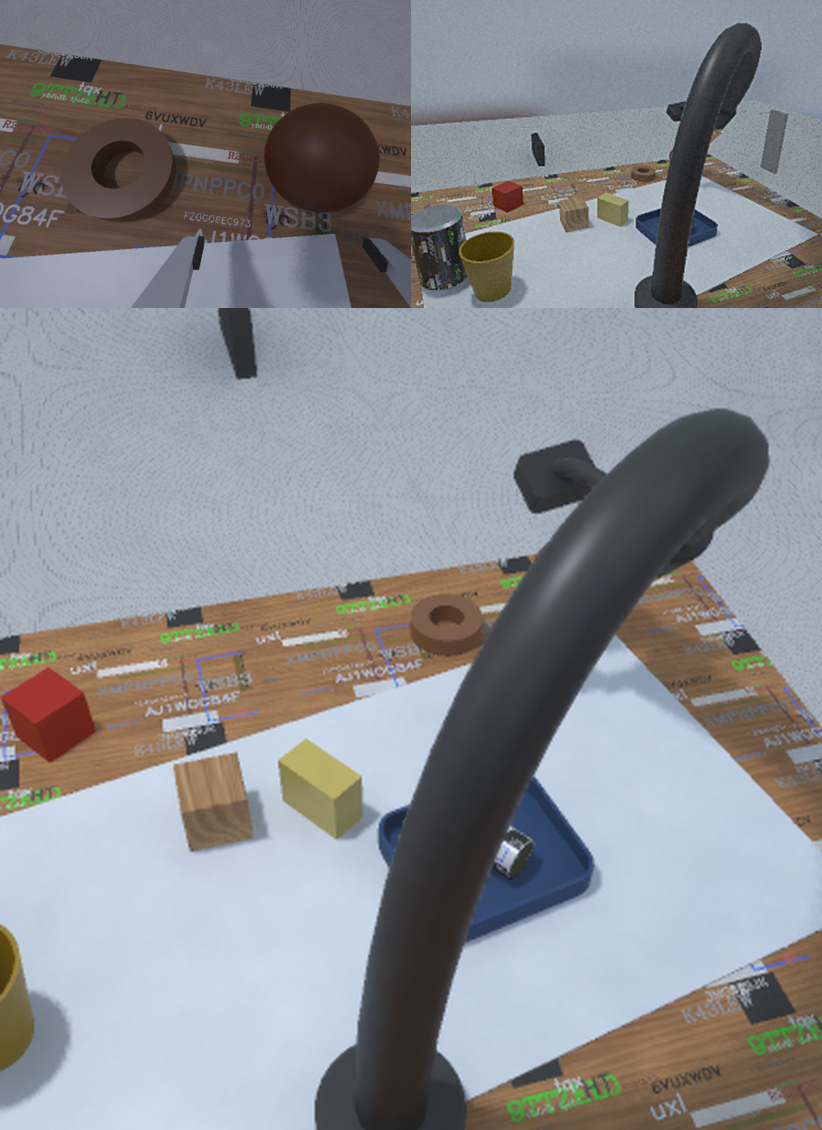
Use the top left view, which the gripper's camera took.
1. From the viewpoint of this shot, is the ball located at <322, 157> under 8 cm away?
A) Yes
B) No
B)
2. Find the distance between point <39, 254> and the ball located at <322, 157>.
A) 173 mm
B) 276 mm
A)
